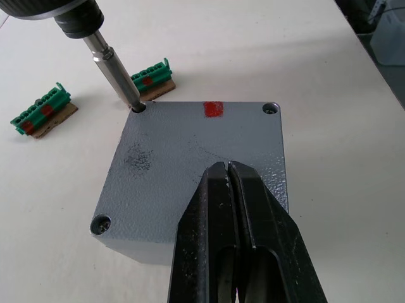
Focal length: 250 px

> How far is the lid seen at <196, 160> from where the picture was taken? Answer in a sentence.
The range from the camera to the lid seen at <196, 160> is 10.8 cm.
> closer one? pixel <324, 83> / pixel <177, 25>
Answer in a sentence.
Checking pixel <324, 83> against pixel <177, 25>, the one with less depth is pixel <324, 83>.
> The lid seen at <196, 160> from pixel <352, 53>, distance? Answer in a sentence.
distance from the lid seen at <196, 160> to pixel <352, 53> is roughly 19.9 cm
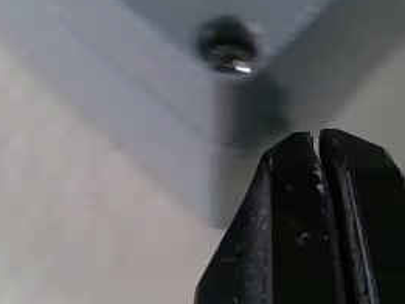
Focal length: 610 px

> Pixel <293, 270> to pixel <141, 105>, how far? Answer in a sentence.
The segment joining pixel <293, 270> and pixel <141, 105> has a length of 4.1 cm.
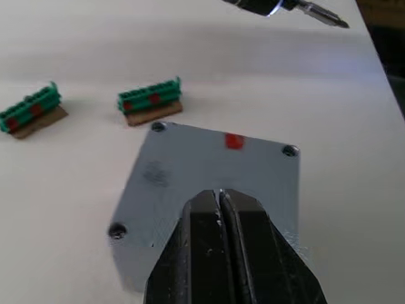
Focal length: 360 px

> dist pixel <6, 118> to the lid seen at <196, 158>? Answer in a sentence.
Pixel <6, 118> and the lid seen at <196, 158> sit about 14.5 cm from each other.
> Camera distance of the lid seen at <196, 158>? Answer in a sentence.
The distance between the camera and the lid seen at <196, 158> comes out to 17.1 cm.
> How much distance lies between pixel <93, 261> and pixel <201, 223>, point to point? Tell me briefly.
The straight-line distance between pixel <93, 261> and pixel <201, 223> is 14.0 cm.
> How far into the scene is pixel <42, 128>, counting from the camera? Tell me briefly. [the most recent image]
The z-distance from the camera to pixel <42, 128> is 25.1 cm.
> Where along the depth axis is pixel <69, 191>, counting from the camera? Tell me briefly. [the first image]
The distance from the camera to pixel <69, 191> is 17.1 cm.
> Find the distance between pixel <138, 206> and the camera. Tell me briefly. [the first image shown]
The z-distance from the camera to pixel <138, 206> is 10.0 cm.
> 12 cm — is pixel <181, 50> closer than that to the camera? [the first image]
no
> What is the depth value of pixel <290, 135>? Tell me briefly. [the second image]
The camera depth at pixel <290, 135> is 9.1 cm.
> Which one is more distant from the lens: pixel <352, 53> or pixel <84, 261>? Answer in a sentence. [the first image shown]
Of pixel <352, 53> and pixel <84, 261>, the one farther from the camera is pixel <352, 53>.
